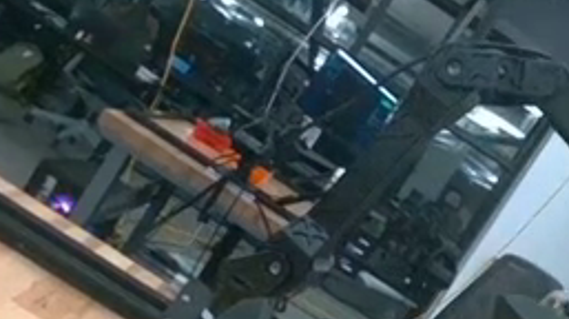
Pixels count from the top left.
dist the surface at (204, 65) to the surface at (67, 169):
1.65 m.
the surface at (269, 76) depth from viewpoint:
4.29 m.
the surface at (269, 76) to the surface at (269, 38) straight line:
0.22 m.
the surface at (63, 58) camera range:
4.29 m.
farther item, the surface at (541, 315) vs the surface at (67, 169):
The surface at (67, 169).
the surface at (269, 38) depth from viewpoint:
4.31 m.
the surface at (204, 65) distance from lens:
4.27 m.
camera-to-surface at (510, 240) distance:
4.27 m.
